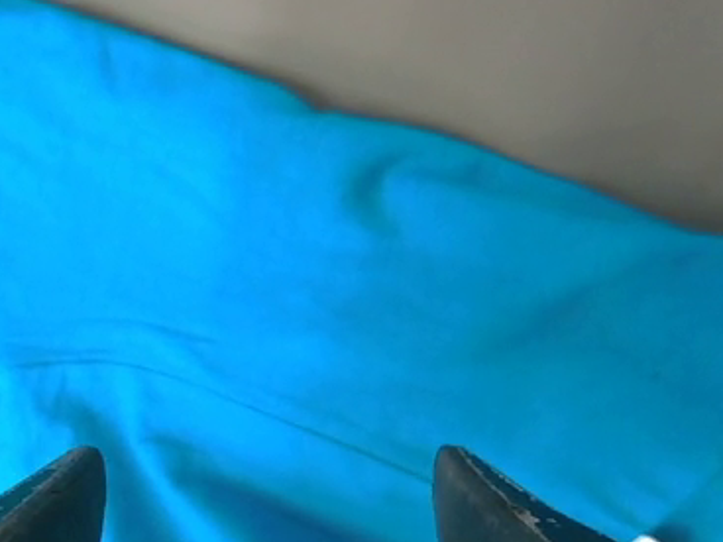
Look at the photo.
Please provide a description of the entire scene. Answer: A bright blue cloth with soft folds and creases covers most of the view. A plain greyish-brown surface is visible along the top and upper right. The dark fingers of the gripper extend into the picture from the bottom edge.
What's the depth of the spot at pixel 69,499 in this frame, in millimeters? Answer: Roughly 116 mm
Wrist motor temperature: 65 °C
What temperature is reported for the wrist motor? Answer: The wrist motor temperature is reported as 65 °C.
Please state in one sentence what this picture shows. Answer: The picture shows a creased blue cloth lying on a greyish-brown surface, with dark gripper fingers at the bottom edge.
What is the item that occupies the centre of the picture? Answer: It is a blue cloth.
